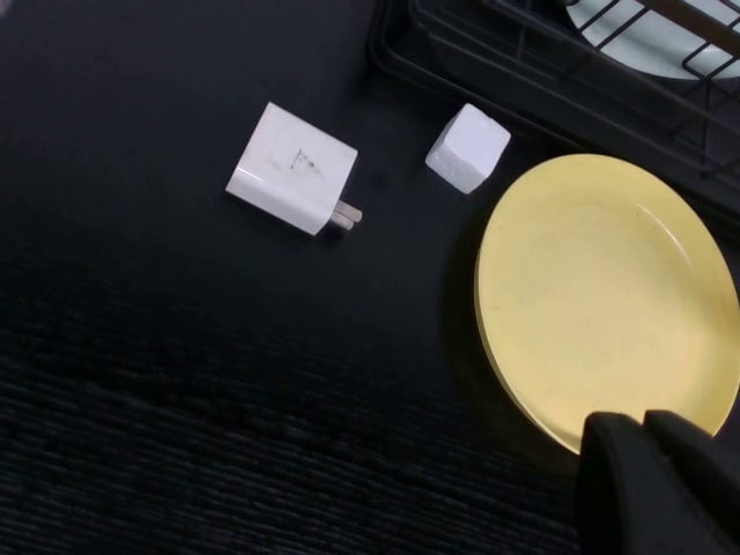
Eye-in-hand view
Tell me the distance between the camera and pixel x=369, y=497. I need it in mm. Just the number.
Answer:
352
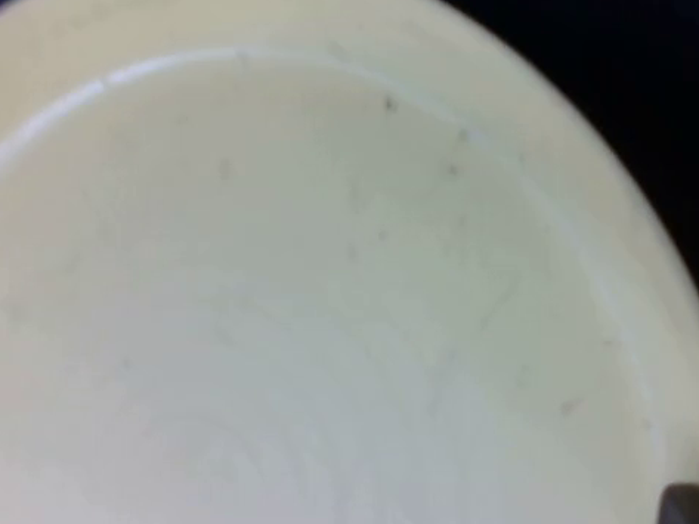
Tell me the distance between the camera and pixel x=454, y=294. I need it in mm. Just the number.
Answer:
148
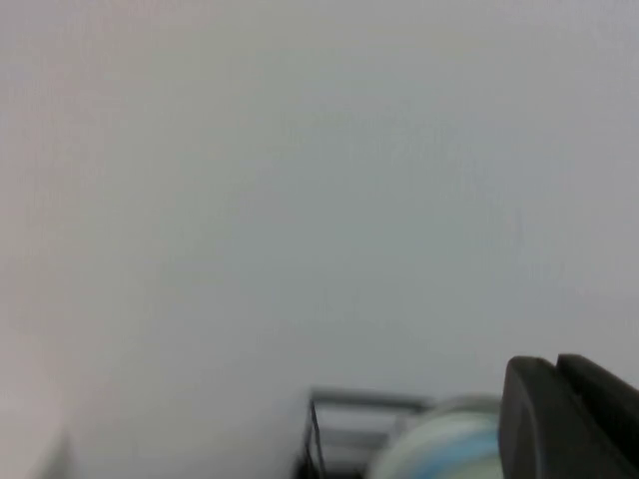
Tell me the distance between the camera and pixel x=415, y=464. I need it in mm. Just the number.
Answer:
507
